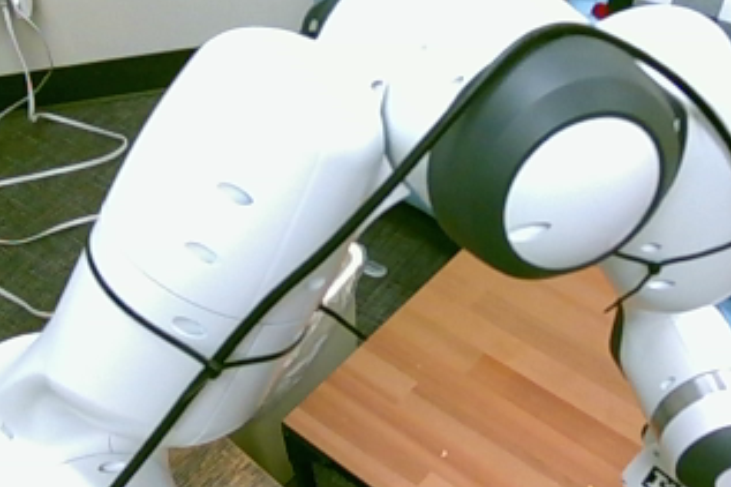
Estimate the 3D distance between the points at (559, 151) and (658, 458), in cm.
54.9
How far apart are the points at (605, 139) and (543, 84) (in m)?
0.032
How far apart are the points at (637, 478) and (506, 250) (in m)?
0.546
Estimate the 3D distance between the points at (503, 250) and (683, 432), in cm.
36.0
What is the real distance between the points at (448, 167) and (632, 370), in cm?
42.4
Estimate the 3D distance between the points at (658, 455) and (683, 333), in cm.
16.2
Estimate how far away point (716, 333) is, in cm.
70.3
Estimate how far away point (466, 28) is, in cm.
36.5
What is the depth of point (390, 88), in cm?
38.7
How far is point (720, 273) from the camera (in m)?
0.493
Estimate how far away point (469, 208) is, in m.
0.348
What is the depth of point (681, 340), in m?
0.698
